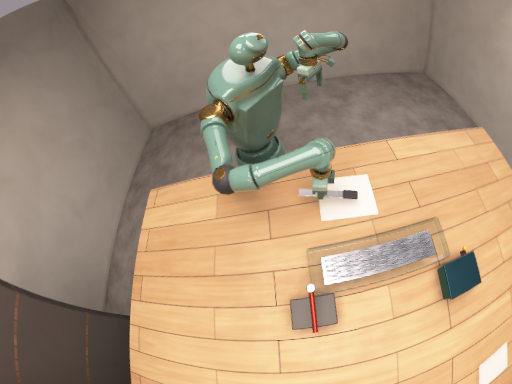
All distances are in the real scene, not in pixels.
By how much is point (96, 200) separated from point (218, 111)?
2004 mm

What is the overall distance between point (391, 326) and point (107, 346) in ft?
4.33

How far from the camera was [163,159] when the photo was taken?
2438 millimetres

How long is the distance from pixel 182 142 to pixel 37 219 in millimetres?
1971

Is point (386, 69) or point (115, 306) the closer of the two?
point (115, 306)

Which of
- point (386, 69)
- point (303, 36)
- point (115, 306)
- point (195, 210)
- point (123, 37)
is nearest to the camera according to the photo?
point (303, 36)

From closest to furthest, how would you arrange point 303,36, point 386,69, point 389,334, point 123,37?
point 389,334, point 303,36, point 123,37, point 386,69

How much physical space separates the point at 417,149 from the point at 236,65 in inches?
35.75

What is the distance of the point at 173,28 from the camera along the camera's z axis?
5.760 feet

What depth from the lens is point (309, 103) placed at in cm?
224.0

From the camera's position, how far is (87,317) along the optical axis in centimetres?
63.6

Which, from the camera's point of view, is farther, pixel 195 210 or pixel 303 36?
pixel 195 210

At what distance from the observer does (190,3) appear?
1.52m

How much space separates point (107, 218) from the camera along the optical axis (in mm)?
1914

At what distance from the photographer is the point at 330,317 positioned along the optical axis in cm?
50.0

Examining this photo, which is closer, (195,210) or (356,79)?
(195,210)

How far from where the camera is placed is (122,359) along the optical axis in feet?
2.32

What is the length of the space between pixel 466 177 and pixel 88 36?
3897mm

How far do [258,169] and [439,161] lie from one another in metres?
0.85

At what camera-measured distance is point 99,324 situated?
2.253ft

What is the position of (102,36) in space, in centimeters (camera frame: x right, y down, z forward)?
(-201.5, -204.1, 156.0)

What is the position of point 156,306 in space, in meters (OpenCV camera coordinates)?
(-0.413, 0.475, 0.683)

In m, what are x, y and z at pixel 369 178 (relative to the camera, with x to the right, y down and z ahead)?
(0.458, -0.054, 0.734)
